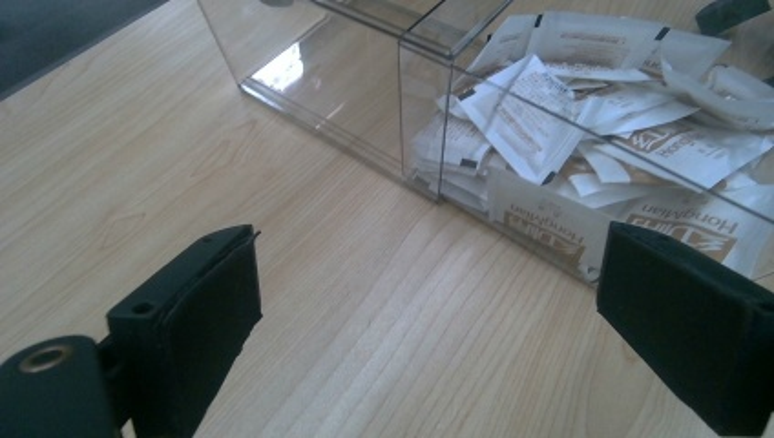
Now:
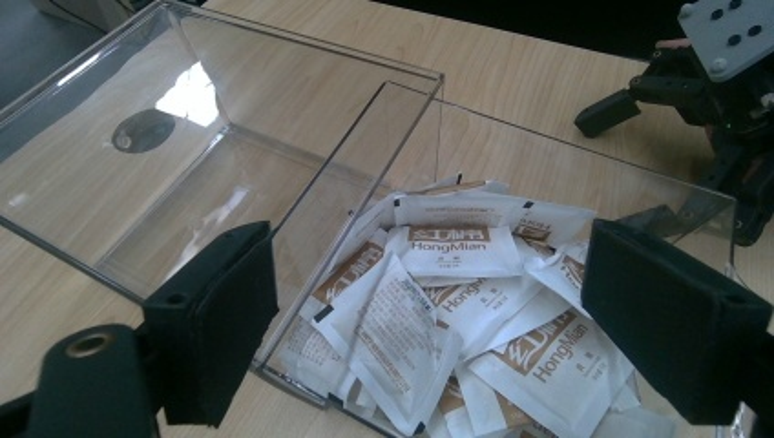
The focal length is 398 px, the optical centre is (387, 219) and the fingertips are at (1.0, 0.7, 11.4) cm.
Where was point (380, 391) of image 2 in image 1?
[512, 153]
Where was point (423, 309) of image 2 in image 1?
[560, 93]
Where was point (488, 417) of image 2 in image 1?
[613, 173]
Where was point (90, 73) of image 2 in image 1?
out of view
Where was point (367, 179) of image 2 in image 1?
out of view
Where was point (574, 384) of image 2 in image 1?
[695, 159]
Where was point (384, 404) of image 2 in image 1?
[515, 162]
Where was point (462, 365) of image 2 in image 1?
[588, 145]
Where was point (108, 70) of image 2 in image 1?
out of view
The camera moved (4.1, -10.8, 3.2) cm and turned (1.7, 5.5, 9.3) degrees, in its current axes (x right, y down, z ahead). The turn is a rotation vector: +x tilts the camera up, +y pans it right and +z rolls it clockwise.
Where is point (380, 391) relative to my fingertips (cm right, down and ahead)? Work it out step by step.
In image 1: (512, 153)
Lens distortion: small
With the camera's turn undone = (512, 153) rotated by (-1.7, -5.5, -9.3) degrees = (460, 151)
Shift in y = 151 - 391 = -240 px
Pixels from centre = 151 - 219 = -68 px
Depth = (focal length * move down - pixels from centre * move ahead) / shift = (398 * (-10.8) - (-68) * 3.2) / (-240) = (-4298.4 - (-217.6)) / (-240) = -4080.8 / (-240) = 17.0 cm
Right of the camera = (x - centre x) * depth / focal length = (380 - 387) * 17.0 / 398 = -0.3 cm
Down from the camera = (y - centre y) * depth / focal length = (391 - 219) * 17.0 / 398 = 7.3 cm
From the fingertips = (right, down, depth) - fingertips = (-0.3, 7.3, 17.0) - (1.0, 0.7, 11.4) = (-1.3, 6.6, 5.6) cm
If I closed now, would that point be between the fingertips? no
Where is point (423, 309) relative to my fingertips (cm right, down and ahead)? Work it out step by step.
In image 1: (560, 93)
Lens distortion: small
With the camera's turn undone = (560, 93) rotated by (-1.7, -5.5, -9.3) degrees = (495, 88)
Shift in y = 88 - 309 = -221 px
Pixels from centre = 88 - 219 = -131 px
Depth = (focal length * move down - pixels from centre * move ahead) / shift = (398 * (-10.8) - (-131) * 3.2) / (-221) = (-4298.4 - (-419.2)) / (-221) = -3879.2 / (-221) = 17.6 cm
Right of the camera = (x - centre x) * depth / focal length = (423 - 387) * 17.6 / 398 = 1.6 cm
Down from the camera = (y - centre y) * depth / focal length = (309 - 219) * 17.6 / 398 = 4.0 cm
From the fingertips = (right, down, depth) - fingertips = (1.6, 4.0, 17.6) - (1.0, 0.7, 11.4) = (0.6, 3.3, 6.2) cm
If I closed now, would that point be between the fingertips? no
